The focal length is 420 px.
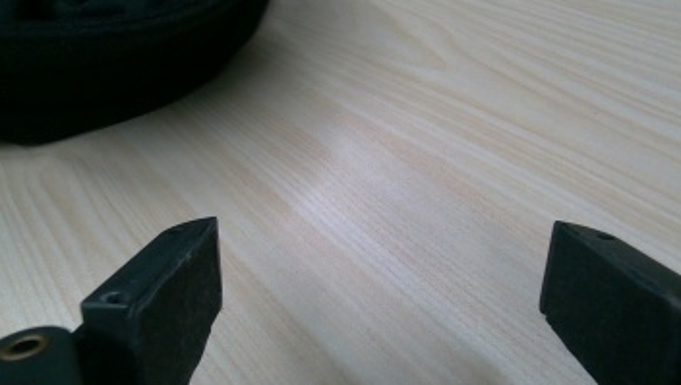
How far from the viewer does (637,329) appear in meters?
0.069

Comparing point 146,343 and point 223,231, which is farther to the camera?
point 223,231

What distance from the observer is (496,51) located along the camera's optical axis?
0.683 feet

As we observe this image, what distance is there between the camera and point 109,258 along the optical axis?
156 millimetres

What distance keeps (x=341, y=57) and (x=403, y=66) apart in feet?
0.108

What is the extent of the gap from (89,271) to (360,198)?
0.104 metres

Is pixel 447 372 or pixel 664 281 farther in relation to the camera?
pixel 447 372

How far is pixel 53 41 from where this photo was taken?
16.7cm

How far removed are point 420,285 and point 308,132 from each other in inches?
3.37

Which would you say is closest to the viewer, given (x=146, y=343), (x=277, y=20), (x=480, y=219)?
(x=146, y=343)

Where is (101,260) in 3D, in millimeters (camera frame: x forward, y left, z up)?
(156, 90, -25)

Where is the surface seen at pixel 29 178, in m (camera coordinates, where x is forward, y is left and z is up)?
(0.189, 0.140, 0.006)

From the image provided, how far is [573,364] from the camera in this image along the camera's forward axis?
0.380ft

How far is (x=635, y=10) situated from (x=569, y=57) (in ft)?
0.181

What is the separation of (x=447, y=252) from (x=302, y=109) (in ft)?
0.315

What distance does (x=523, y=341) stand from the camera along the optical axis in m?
0.121

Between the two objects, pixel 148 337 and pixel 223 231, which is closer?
pixel 148 337

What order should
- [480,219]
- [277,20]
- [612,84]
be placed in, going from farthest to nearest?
[277,20], [612,84], [480,219]

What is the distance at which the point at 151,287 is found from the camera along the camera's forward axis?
67 millimetres

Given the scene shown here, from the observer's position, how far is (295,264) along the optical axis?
146 millimetres

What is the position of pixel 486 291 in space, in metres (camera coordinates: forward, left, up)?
(0.132, -0.046, -0.031)

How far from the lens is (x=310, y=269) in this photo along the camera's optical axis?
0.473 ft

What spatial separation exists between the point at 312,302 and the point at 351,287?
0.54 inches
